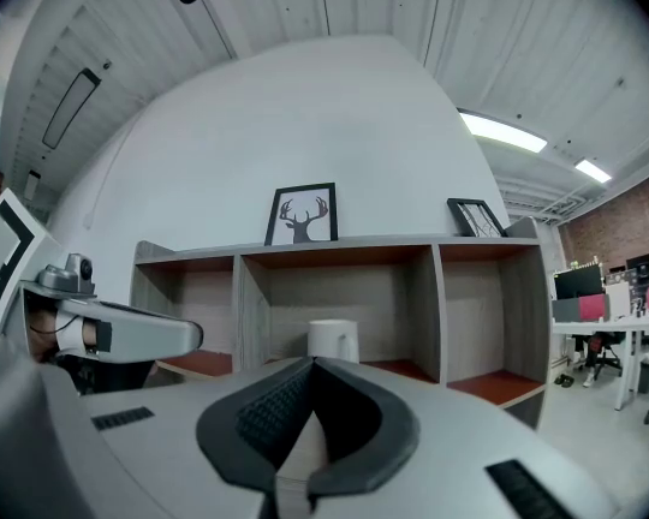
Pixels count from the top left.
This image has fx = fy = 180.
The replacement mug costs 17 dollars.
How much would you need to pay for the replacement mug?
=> 17 dollars
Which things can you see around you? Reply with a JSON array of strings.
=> ["shelf unit", "white mug", "framed deer picture", "second picture frame", "ceiling lights", "white desk", "monitor", "brick wall", "gripper"]
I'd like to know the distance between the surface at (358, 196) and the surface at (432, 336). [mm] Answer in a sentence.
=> The 3D distance between the surface at (358, 196) and the surface at (432, 336) comes to 333 millimeters.
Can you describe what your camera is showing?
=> My gripper is in front of a wooden shelf unit with a white mug and framed pictures, in a white-walled office with desks off to the right.
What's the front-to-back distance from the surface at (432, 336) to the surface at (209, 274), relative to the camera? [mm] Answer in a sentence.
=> The depth gap between the surface at (432, 336) and the farther surface at (209, 274) is 175 millimeters.
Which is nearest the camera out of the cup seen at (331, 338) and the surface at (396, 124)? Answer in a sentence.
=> In the comparison between the cup seen at (331, 338) and the surface at (396, 124), the closer to the camera is the cup seen at (331, 338).
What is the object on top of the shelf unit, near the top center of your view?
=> A framed deer picture
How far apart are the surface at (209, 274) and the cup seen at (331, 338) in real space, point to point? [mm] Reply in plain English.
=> Straight-line distance, the surface at (209, 274) to the cup seen at (331, 338): 354 millimeters.
